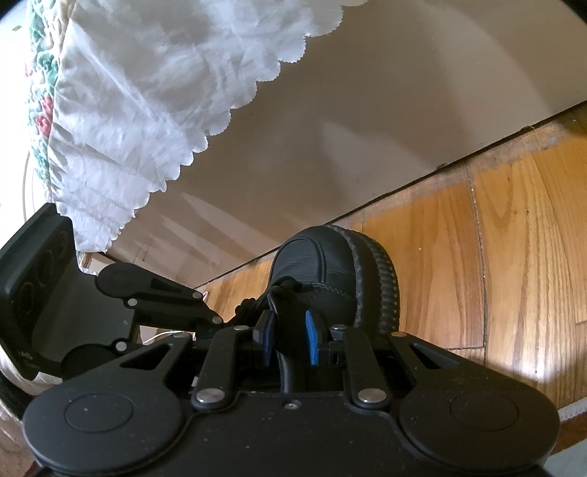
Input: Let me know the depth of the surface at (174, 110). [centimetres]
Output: 21.4 centimetres
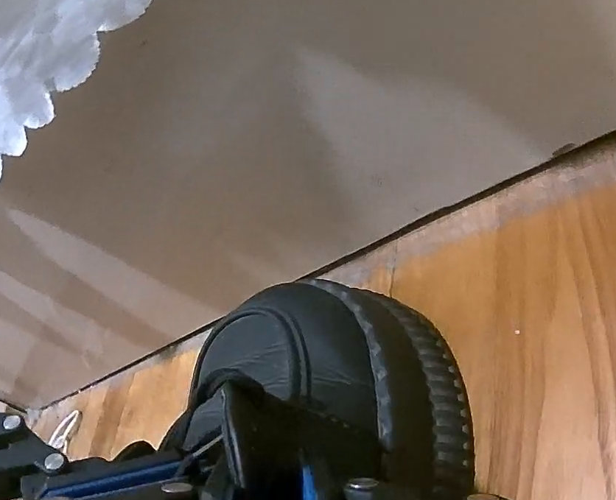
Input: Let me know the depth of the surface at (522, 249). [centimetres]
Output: 23.9 centimetres
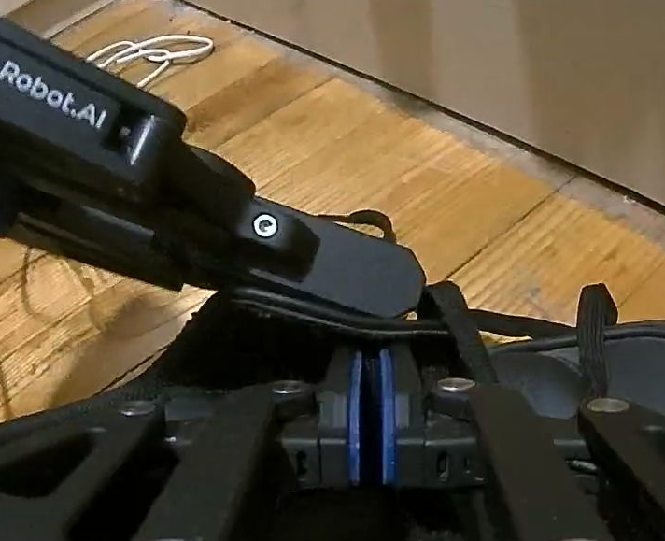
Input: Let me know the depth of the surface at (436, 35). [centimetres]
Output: 37.0 centimetres
